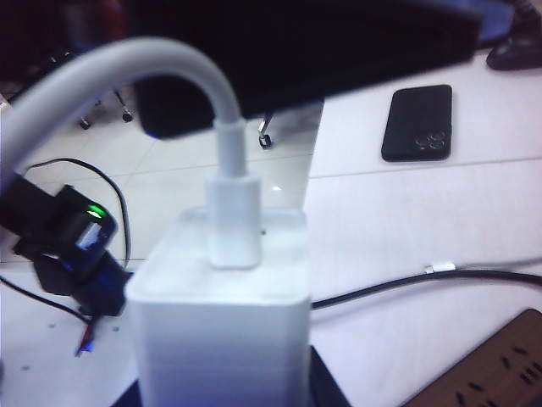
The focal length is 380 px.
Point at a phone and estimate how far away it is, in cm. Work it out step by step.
Location: (417, 123)
Opposite edges: (386, 123), (451, 123)
Size in the image = 451 - 386 = 65 px
True size ≈ 8.6 cm
Distance from the camera = focal length × true size / size in the image = 380 × 8.6 / 65 = 50.3 cm
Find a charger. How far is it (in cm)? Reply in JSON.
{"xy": [218, 315], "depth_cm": 6.7}
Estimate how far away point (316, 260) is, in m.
0.432
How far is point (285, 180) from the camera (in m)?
1.774
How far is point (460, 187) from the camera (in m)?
0.447
